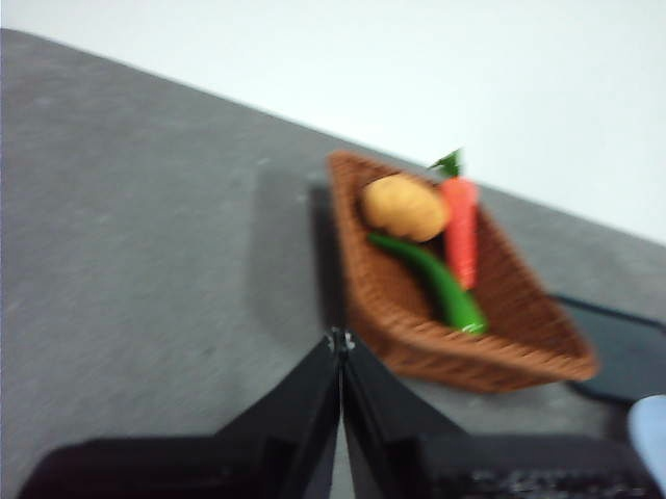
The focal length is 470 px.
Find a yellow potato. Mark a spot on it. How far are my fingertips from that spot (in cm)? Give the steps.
Where the fingertips would meet: pixel (340, 345), depth ≈ 13.3 cm
Yellow potato: pixel (401, 205), depth ≈ 47.6 cm
Ahead = object depth - fingertip depth = 47.6 - 13.3 = 34.3 cm
Right of the fingertips ≈ 6.1 cm
Down from the fingertips ≈ -7.2 cm
Straight-line distance = √(ahead² + right² + down²) = √(34.3² + 6.1² + (-7.2)²) = 35.6 cm
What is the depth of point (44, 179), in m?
0.378
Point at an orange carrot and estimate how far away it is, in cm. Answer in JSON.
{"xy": [459, 191], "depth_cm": 51.7}
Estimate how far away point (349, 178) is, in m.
0.524
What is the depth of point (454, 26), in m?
0.704
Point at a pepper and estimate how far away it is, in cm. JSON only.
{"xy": [459, 311], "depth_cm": 37.6}
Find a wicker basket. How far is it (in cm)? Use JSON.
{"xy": [480, 359], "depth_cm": 30.4}
